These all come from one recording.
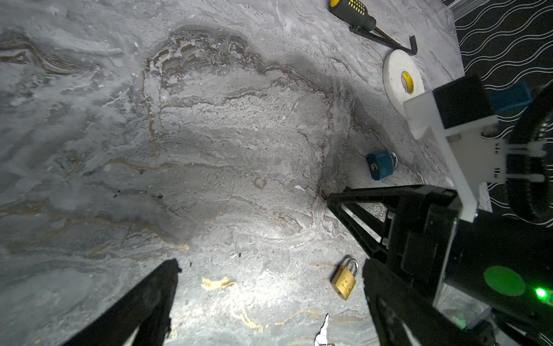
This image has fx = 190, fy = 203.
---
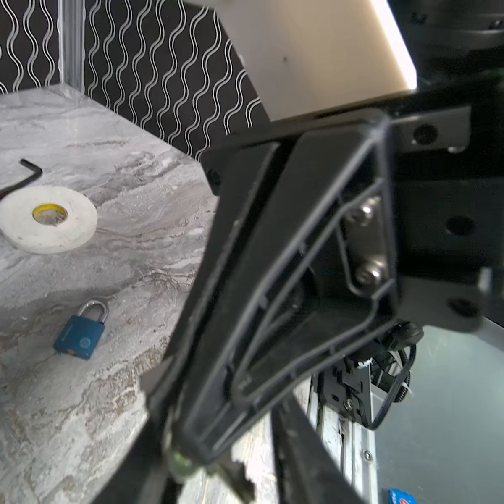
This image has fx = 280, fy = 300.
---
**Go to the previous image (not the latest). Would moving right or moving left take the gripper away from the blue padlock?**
left

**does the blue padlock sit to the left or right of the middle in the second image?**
left

